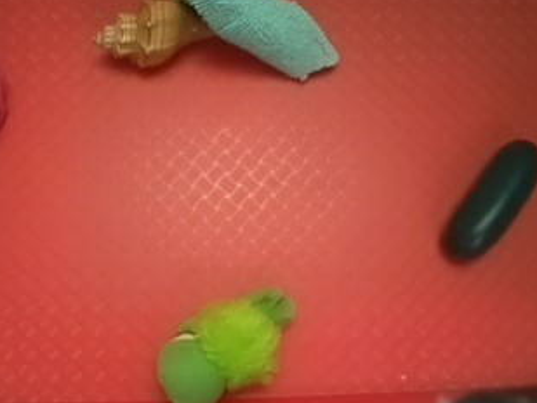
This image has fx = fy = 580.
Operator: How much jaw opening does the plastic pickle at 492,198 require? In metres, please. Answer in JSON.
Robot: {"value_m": 0.026}
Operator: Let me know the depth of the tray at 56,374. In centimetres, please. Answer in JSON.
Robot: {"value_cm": 28.2}
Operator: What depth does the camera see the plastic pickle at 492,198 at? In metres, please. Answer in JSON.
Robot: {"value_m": 0.276}
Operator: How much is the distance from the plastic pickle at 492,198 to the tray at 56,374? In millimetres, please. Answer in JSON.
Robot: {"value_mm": 231}
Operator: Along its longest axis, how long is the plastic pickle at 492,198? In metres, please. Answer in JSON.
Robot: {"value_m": 0.070}
